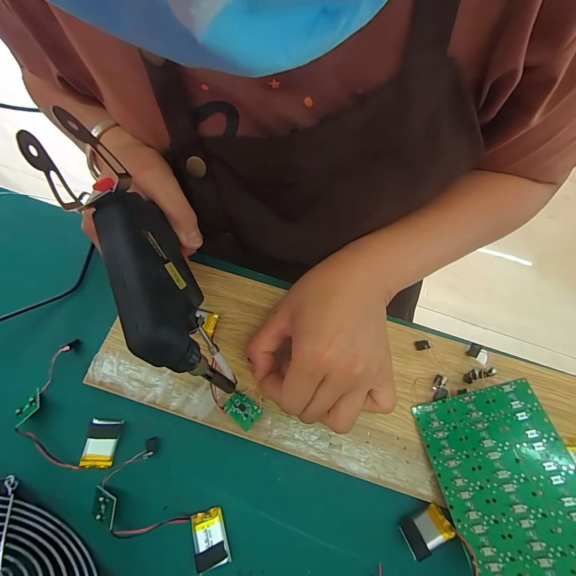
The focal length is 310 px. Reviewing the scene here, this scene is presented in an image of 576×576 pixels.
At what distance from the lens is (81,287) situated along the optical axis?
26.8 cm

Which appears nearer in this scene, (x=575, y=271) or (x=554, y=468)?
(x=554, y=468)

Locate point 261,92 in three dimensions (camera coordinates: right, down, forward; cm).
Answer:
(-1.8, -13.6, 21.5)

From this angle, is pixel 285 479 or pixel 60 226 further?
pixel 60 226

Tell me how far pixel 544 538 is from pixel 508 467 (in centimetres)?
3.6

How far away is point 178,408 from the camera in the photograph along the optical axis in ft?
0.749

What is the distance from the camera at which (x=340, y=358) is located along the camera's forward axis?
18.6 cm

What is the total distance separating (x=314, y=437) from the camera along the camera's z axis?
22.4cm

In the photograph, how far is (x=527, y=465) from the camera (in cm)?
19.0

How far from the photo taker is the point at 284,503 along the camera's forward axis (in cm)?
21.7

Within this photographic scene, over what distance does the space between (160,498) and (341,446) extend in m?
0.133

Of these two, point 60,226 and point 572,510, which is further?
point 60,226

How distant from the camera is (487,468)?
19.9 centimetres

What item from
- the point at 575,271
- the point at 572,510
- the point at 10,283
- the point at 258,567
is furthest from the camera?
the point at 575,271

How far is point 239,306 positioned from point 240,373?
5.5 centimetres

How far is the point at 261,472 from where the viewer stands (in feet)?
0.731

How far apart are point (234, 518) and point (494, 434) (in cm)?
18.5

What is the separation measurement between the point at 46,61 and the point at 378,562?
0.448m

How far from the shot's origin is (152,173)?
0.221 m

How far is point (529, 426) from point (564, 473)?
0.028 m

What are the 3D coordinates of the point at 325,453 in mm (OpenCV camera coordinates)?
(27, 120, 220)

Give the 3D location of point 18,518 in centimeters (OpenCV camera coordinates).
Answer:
(-16.5, 14.1, 18.7)

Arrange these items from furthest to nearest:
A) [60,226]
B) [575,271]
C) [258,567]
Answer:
1. [575,271]
2. [60,226]
3. [258,567]
